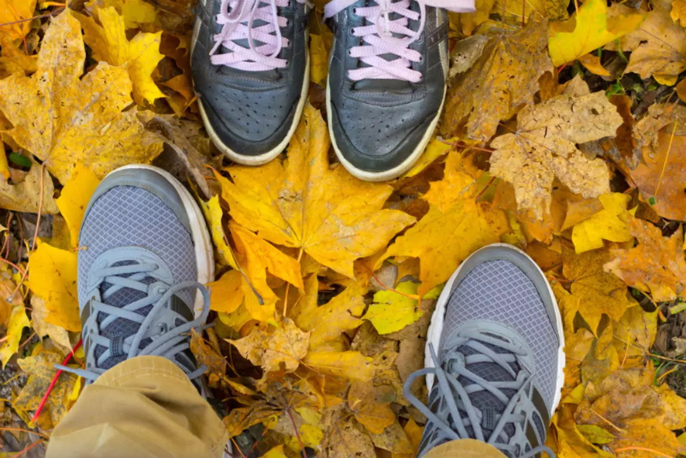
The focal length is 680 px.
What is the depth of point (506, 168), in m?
0.54
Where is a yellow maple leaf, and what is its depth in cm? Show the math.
Pixel: (313, 202)
Edge pixels: (228, 167), (391, 236)
Apparent span = √((391 - 228)² + (236 - 167)²) = 177 px
Physical span ≈ 14.9 cm
Depth = focal length · physical span / apparent span = 680 · 14.9 / 177 = 57.2 cm
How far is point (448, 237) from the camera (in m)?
0.59
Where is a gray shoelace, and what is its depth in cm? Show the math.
Pixel: (143, 322)
Edge pixels: (55, 365), (209, 300)
Apparent span = √((209 - 55)² + (365 - 300)²) = 167 px
Physical span ≈ 13.8 cm
Depth = focal length · physical span / apparent span = 680 · 13.8 / 167 = 56.2 cm
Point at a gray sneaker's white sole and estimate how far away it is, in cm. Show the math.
Pixel: (440, 321)
Edge pixels: (436, 306), (563, 350)
Apparent span = √((563 - 436)² + (350 - 306)²) = 134 px
Physical span ≈ 12.1 cm
Depth = focal length · physical span / apparent span = 680 · 12.1 / 134 = 61.4 cm
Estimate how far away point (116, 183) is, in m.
0.57
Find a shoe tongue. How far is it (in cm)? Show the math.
Pixel: (486, 396)
Edge pixels: (484, 343), (490, 434)
Apparent span = √((490 - 484)² + (434 - 343)²) = 91 px
Physical span ≈ 7.7 cm
Depth = focal length · physical span / apparent span = 680 · 7.7 / 91 = 57.5 cm
